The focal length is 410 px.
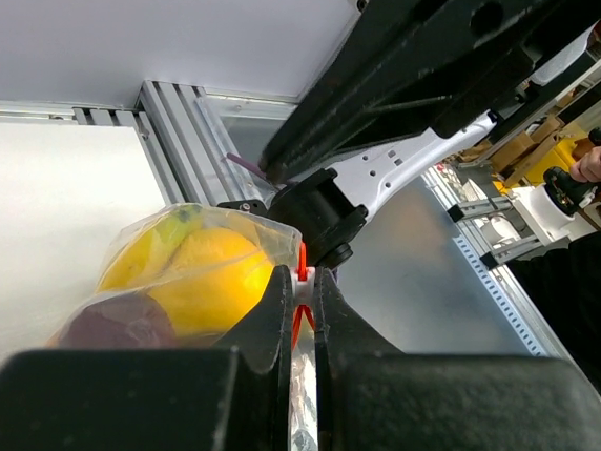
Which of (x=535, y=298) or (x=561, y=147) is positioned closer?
(x=535, y=298)

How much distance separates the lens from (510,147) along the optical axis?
344.2cm

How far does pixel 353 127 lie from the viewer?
0.14 meters

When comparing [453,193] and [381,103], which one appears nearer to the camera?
[381,103]

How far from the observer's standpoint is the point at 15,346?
317mm

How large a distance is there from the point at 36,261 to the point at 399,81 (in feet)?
1.18

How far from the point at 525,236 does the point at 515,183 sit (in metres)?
2.91

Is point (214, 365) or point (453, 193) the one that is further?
point (453, 193)

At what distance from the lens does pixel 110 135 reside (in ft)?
1.58

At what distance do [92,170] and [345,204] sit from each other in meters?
0.27

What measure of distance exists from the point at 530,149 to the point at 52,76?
365.5cm

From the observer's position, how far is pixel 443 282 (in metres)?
0.67

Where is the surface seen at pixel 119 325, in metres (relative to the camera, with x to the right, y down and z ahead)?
(-0.099, 0.054, 0.225)

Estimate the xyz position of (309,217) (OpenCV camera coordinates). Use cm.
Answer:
(0.8, -0.8, 37.2)

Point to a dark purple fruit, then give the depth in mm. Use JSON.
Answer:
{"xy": [112, 321], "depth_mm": 225}

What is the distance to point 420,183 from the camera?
81.7 centimetres

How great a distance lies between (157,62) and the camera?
1.790 feet

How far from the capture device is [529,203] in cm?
93.3
